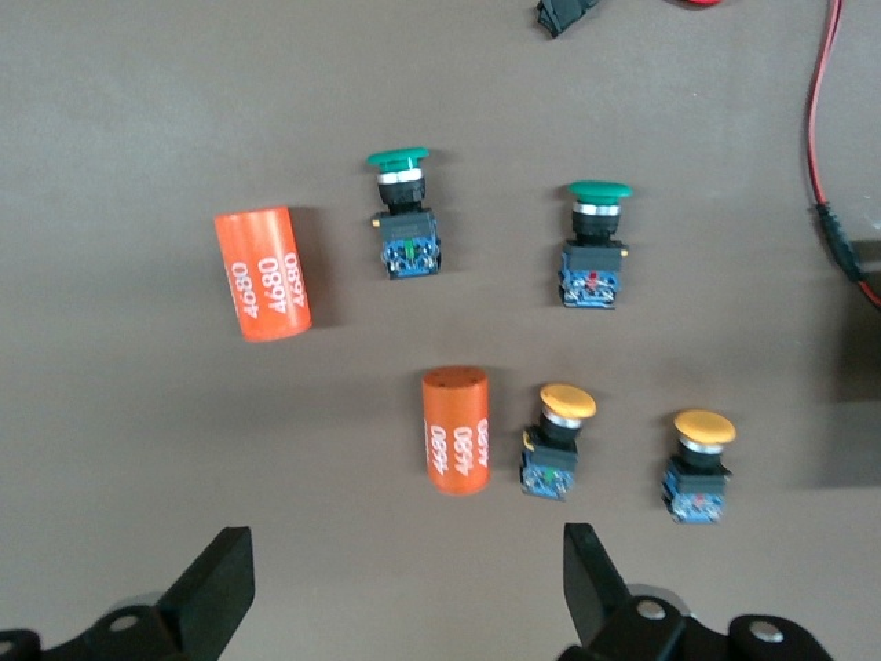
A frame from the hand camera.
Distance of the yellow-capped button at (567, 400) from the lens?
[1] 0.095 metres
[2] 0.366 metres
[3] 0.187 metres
[2]
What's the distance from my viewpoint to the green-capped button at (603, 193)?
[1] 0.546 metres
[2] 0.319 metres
[2]
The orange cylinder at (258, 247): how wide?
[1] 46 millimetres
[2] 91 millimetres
[1]
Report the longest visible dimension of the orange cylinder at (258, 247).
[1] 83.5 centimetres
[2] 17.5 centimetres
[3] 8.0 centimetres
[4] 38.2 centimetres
[3]
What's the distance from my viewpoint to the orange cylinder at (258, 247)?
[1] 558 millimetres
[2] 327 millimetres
[2]
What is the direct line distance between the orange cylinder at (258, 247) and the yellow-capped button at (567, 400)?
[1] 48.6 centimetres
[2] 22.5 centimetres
[2]
